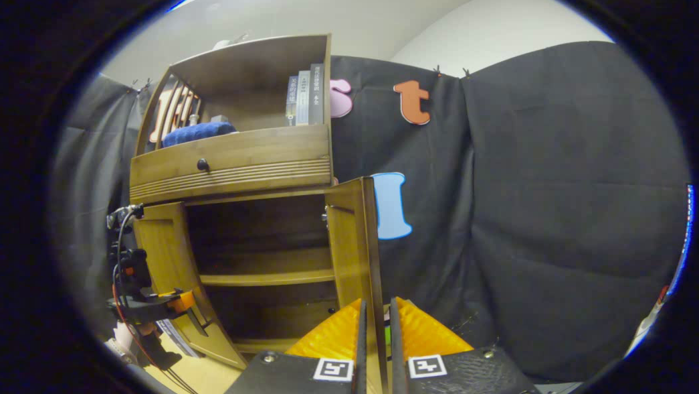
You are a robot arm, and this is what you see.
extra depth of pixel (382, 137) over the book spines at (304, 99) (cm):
32
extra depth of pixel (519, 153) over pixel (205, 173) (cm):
30
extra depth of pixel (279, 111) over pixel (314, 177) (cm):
32
